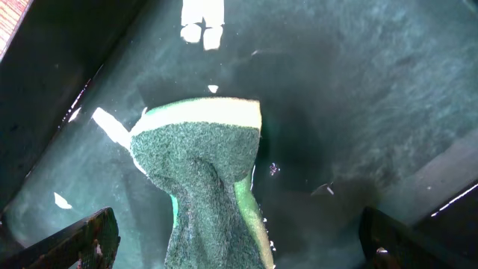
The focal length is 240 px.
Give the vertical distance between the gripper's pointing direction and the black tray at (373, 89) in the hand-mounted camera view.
up 0.042 metres
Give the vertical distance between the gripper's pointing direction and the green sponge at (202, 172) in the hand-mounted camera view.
up 0.015 metres
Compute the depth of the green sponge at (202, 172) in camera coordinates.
0.100 metres
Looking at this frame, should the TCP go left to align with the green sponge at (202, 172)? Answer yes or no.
yes
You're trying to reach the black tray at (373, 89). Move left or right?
right
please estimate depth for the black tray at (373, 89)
0.110 metres
